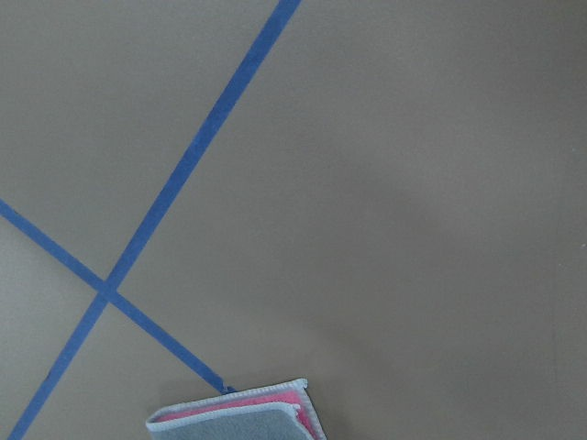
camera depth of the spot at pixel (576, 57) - 20.6 cm
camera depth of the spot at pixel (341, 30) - 22.6 cm
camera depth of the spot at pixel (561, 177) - 21.8 cm
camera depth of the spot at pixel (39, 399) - 32.7 cm
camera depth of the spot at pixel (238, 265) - 26.7 cm
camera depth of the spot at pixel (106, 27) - 25.4 cm
